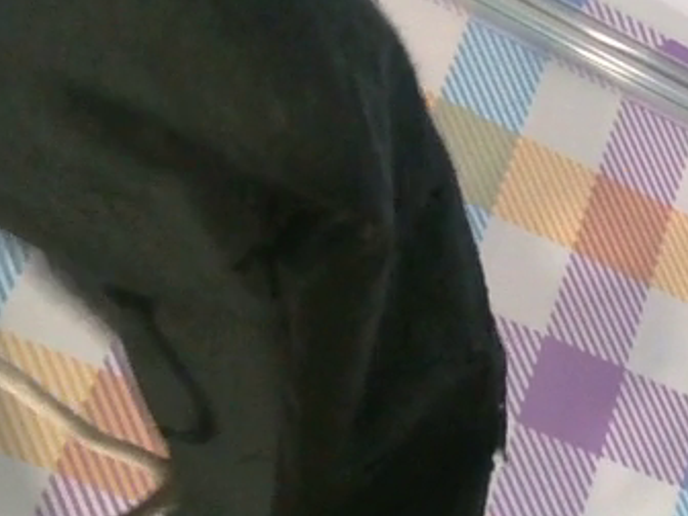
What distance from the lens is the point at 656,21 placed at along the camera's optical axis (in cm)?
75.6

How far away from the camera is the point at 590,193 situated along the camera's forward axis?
78.2cm

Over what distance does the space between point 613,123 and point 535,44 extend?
11.2cm

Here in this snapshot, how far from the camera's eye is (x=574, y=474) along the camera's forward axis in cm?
71.6

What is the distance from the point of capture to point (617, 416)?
0.734 meters

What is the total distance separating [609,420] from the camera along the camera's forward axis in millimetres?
732

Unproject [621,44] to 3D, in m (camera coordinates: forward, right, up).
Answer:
(0.789, 0.276, 0.212)

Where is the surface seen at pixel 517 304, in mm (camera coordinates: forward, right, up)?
(744, 163, -43)

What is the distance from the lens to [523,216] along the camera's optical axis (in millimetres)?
765

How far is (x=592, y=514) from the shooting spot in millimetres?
709

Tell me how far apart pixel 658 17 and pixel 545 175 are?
0.180m

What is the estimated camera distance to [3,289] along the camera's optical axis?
667mm

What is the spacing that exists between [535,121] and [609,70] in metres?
0.093

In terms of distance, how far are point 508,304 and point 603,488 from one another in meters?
0.192

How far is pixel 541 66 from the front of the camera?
2.631ft

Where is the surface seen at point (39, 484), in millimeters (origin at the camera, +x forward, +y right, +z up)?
(639, -237, -177)
